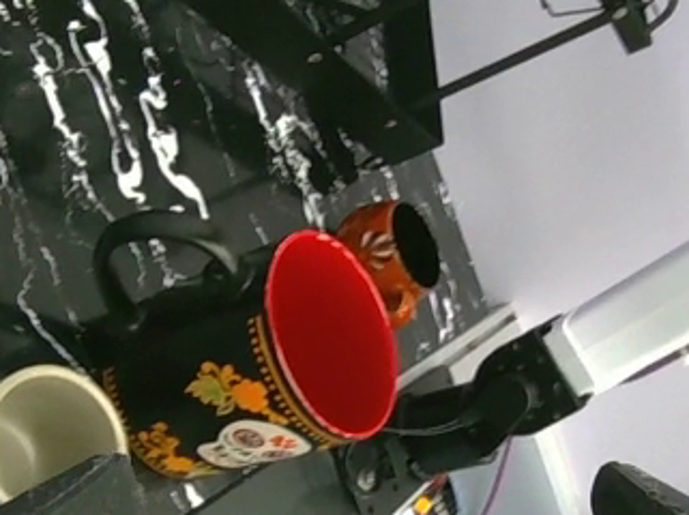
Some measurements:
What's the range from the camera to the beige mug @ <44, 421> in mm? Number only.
357
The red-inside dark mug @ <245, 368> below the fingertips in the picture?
no
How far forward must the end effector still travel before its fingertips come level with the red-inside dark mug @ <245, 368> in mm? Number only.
158
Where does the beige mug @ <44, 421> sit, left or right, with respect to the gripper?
left
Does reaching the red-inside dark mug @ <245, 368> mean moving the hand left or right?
left
